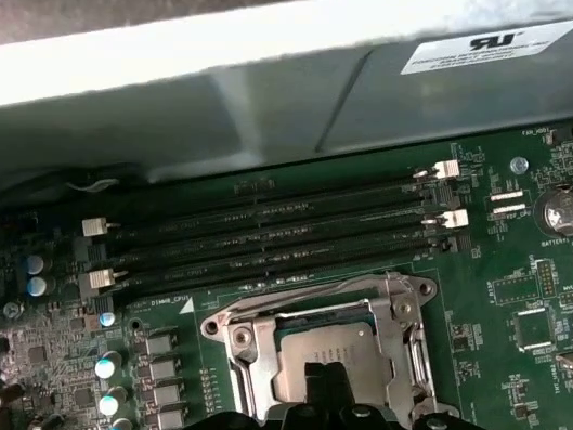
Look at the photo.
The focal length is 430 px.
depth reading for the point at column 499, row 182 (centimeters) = 19
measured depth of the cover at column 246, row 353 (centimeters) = 18
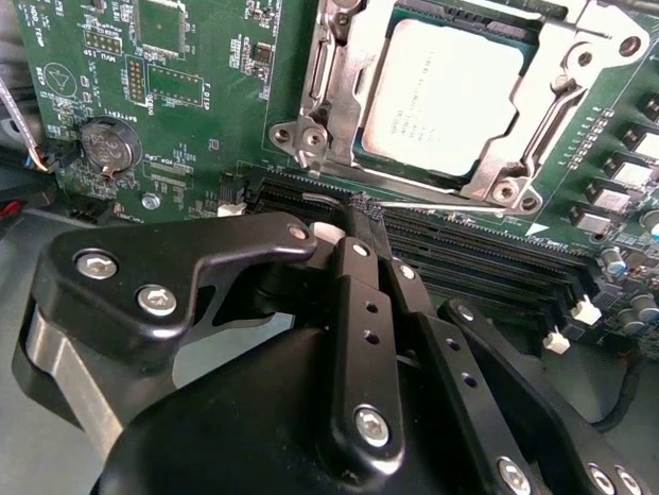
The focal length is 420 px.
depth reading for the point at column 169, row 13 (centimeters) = 13
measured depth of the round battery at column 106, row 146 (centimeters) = 16
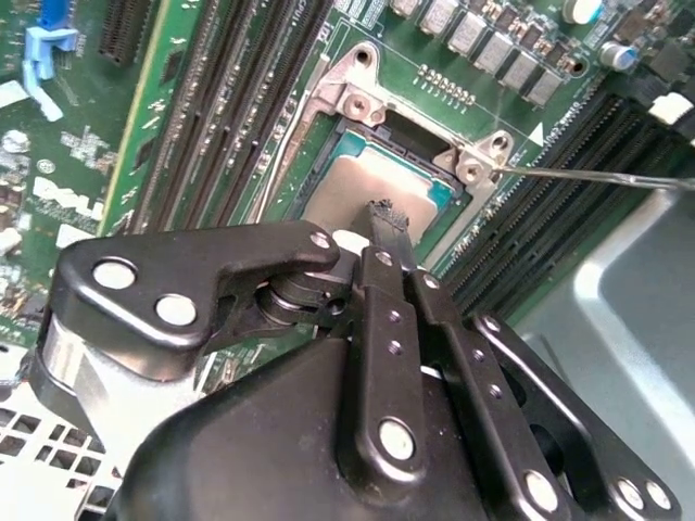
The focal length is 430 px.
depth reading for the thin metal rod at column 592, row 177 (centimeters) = 11
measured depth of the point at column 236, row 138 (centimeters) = 15
